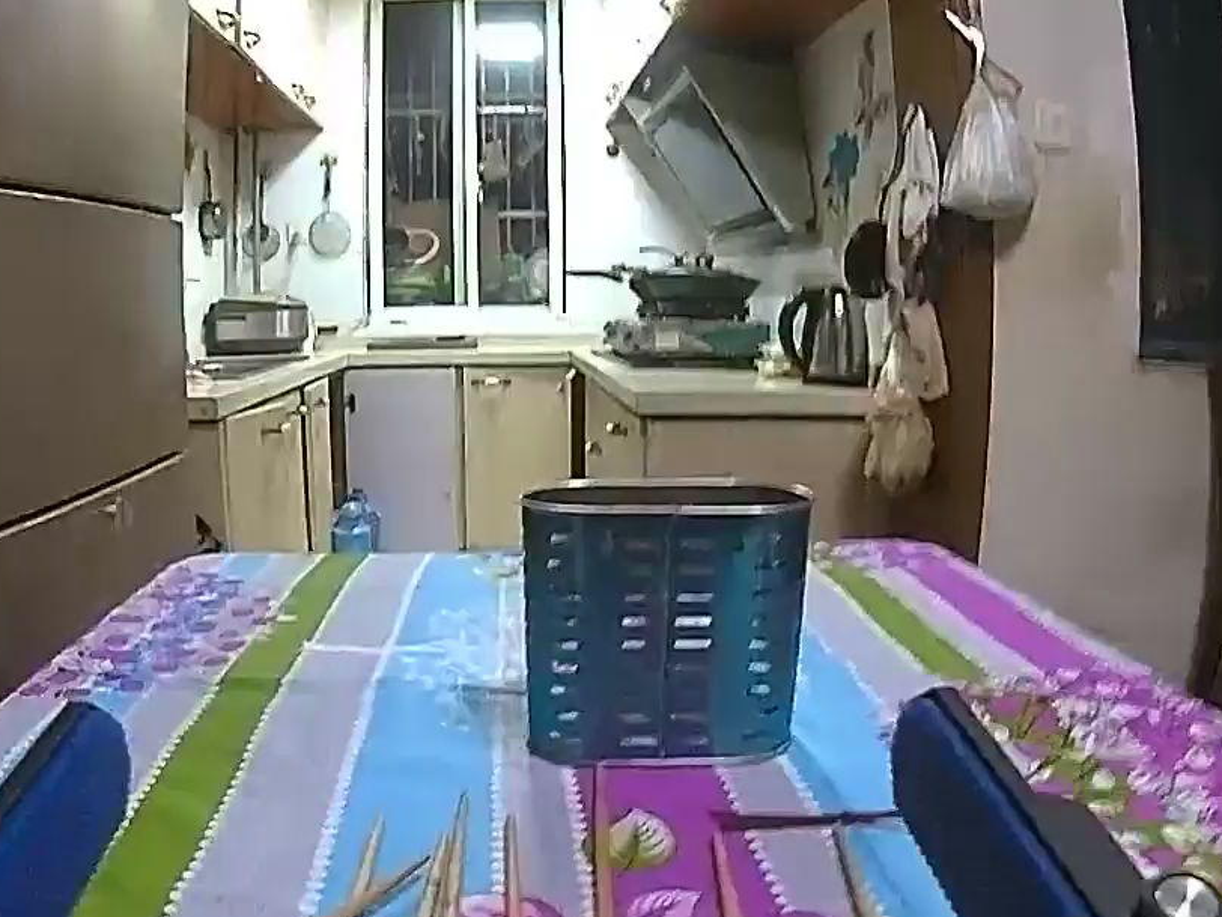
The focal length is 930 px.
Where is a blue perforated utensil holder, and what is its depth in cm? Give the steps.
Pixel: (661, 597)
Edges: (525, 621), (801, 621)
Apparent size = 801 - 525 = 276 px
Actual size ≈ 14.5 cm
Distance = focal length × actual size / apparent size = 930 × 14.5 / 276 = 48.9 cm
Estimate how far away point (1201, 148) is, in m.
1.461
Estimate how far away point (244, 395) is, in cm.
189.3
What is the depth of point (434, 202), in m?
3.631
